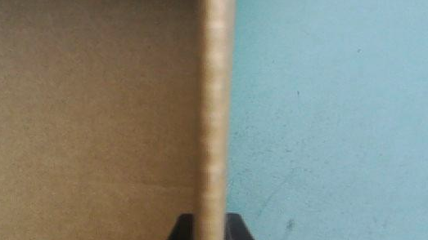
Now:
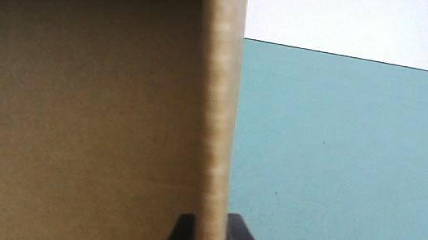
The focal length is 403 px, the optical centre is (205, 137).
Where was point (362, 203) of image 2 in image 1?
[374, 110]
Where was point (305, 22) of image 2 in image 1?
out of view
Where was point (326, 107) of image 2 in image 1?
[360, 12]
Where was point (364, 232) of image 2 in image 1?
[370, 136]
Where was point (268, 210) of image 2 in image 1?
[279, 104]
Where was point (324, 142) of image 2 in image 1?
[350, 47]
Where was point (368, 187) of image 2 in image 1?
[385, 95]
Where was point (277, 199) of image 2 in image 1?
[289, 96]
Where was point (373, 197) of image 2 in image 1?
[388, 105]
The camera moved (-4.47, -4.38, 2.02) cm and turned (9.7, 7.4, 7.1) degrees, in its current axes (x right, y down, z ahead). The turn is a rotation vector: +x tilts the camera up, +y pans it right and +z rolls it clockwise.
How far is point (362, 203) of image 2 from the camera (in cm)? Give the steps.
Same point in image 1: (374, 110)
Lens distortion: small
With the camera's turn undone = (374, 110) rotated by (-9.7, -7.4, -7.1) degrees = (315, 161)
Shift in x = 315 - 362 = -47 px
Pixels from centre = 315 - 205 = 110 px
Depth = (focal length × move right - pixels from centre × move ahead) / shift = (403 × (-4.47) - 110 × 2.02) / (-47) = (-1801.41 - 222.2) / (-47) = -2023.61 / (-47) = 43.1 cm
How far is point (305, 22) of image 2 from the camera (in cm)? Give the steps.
Same point in image 1: out of view, so can't triangulate
Estimated depth ≈ 55.9 cm
